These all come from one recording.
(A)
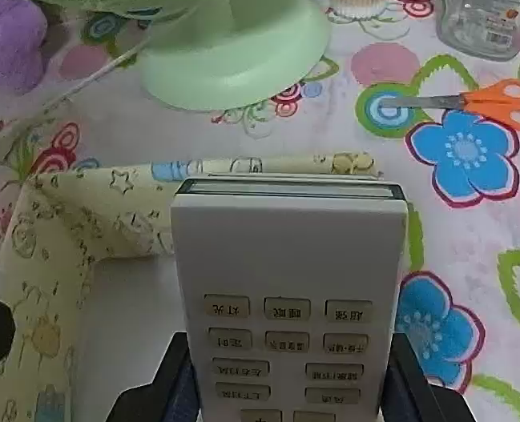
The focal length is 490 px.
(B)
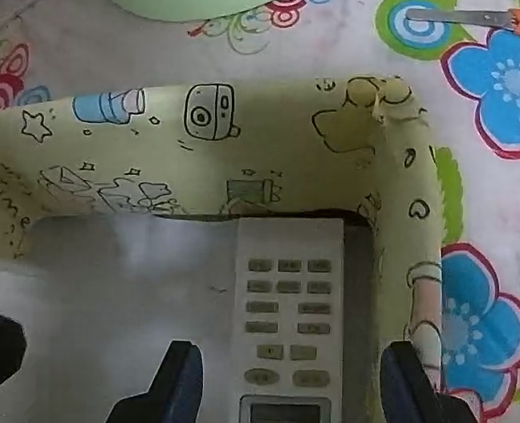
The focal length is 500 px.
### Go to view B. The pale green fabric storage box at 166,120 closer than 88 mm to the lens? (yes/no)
no

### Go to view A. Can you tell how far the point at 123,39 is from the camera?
I'd say 464 mm.

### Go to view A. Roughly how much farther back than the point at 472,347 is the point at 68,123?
Just about 152 mm.

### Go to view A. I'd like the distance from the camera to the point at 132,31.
Maybe 468 mm.

